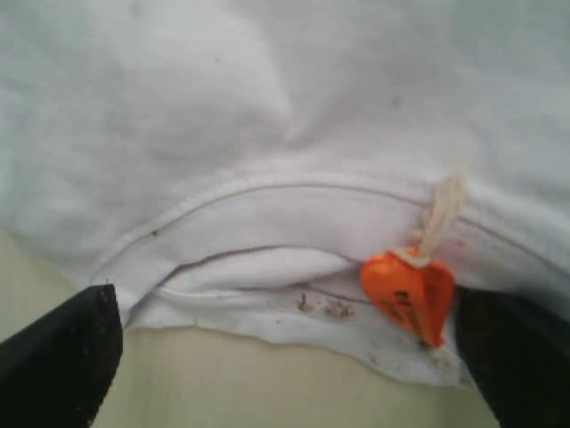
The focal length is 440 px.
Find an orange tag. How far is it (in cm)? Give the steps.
Pixel: (414, 296)
Edge pixels: (364, 289), (449, 307)
Size in pixels = √((449 − 364)² + (307 − 289)²) = 87 px
Actual size ≈ 2.1 cm
Distance = focal length × actual size / size in pixels = 440 × 2.1 / 87 = 10.6 cm
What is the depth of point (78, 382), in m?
0.10
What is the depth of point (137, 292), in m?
0.15
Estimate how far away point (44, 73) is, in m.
0.13
